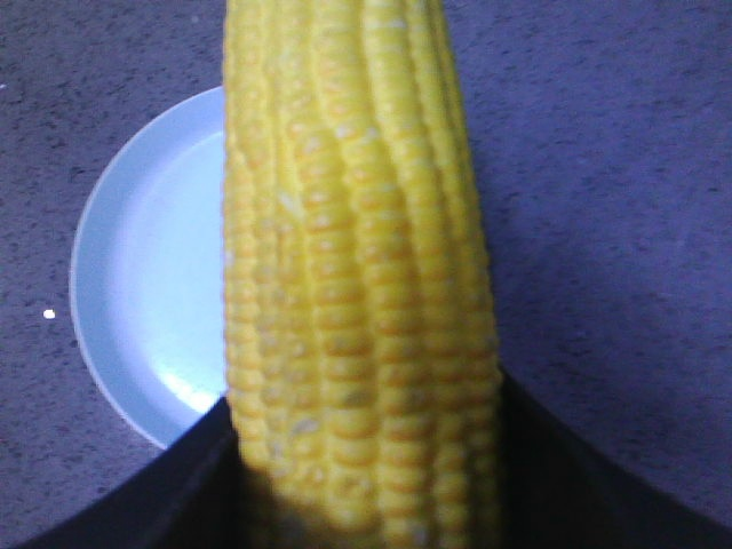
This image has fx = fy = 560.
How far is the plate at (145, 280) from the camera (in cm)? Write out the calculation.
Physical span: about 14.7 cm
Edges: (146, 126), (148, 437)
Span in pixels = sqrt((148 - 146)^2 + (437 - 126)^2) = 311 px
Depth = focal length * physical span / span in pixels = 560 * 14.7 / 311 = 26.5 cm
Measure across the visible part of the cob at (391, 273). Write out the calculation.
Physical span: about 4.3 cm
Edges: (225, 276), (487, 272)
Span in pixels = sqrt((487 - 225)^2 + (276 - 272)^2) = 262 px
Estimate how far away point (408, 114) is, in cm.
8.5
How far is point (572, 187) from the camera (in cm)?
27.3
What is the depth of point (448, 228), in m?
0.08
